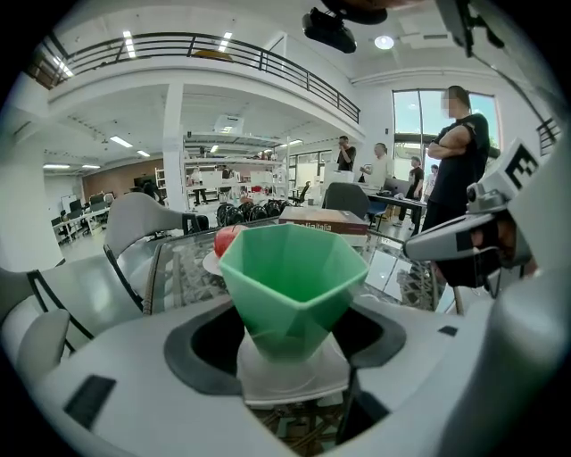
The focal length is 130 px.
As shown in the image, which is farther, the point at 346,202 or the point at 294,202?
the point at 294,202

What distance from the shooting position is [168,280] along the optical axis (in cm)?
19.8

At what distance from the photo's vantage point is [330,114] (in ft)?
8.603

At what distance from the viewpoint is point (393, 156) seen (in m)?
3.344

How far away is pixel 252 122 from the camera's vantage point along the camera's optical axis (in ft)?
10.617

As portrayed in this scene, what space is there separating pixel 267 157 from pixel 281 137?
297.6 cm

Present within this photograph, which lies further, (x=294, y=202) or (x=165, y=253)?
(x=294, y=202)

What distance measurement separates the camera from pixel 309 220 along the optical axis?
33.9cm

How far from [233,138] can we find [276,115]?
69.02 inches

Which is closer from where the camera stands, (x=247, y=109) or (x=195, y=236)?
(x=195, y=236)

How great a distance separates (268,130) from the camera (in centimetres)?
388.9

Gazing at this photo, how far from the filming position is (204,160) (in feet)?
5.639

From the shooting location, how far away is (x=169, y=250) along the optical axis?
0.288 meters

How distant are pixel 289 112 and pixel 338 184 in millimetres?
2507

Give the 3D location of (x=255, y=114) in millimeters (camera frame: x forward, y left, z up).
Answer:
(2789, 743, 2928)

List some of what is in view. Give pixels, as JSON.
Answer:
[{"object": "tray", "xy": [285, 379]}, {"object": "cup", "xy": [291, 281]}]

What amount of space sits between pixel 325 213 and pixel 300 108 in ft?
9.892

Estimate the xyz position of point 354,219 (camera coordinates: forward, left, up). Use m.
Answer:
(0.368, -0.204, 0.031)
